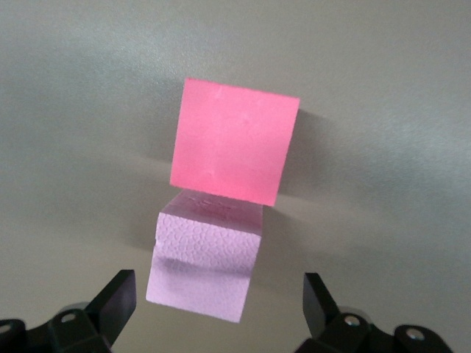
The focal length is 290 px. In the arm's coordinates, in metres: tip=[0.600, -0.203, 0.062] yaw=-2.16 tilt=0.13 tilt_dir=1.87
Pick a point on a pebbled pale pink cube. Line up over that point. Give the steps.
Pebbled pale pink cube: pixel (204, 265)
Where the gripper would land: (220, 284)
Offset right in the image ≈ -0.009 m
Offset up in the image ≈ 0.012 m
Image right, in the arm's axes = (cos(yaw), sin(yaw)) = (cos(-2.16), sin(-2.16)) = (-0.556, -0.831)
Image up, in the arm's axes = (-sin(yaw), cos(yaw)) = (0.831, -0.556)
Move = offset right × image right + offset up × image up = -0.009 × (-0.556, -0.831) + 0.012 × (0.831, -0.556) = (0.015, 0.001) m
Target = tip + move = (0.600, -0.203) + (0.015, 0.001) = (0.615, -0.202) m
Length of the move = √(0.015² + 0.001²) = 0.015 m
Lined up already (within 0.02 m)? 0.015 < 0.02, so yes
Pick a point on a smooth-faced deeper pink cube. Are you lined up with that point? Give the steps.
Smooth-faced deeper pink cube: pixel (233, 140)
Where the gripper would land: (220, 284)
Offset right in the image ≈ 0.009 m
Offset up in the image ≈ 0.084 m
Image right, in the arm's axes = (cos(yaw), sin(yaw)) = (cos(-2.16), sin(-2.16)) = (-0.556, -0.831)
Image up, in the arm's axes = (-sin(yaw), cos(yaw)) = (0.831, -0.556)
Move = offset right × image right + offset up × image up = 0.009 × (-0.556, -0.831) + 0.084 × (0.831, -0.556) = (0.065, -0.054) m
Target = tip + move = (0.600, -0.203) + (0.065, -0.054) = (0.665, -0.257) m
Length of the move = √(0.065² + (-0.054)²) = 0.085 m
Lined up (within 0.02 m)? 0.085 ≥ 0.02, so no
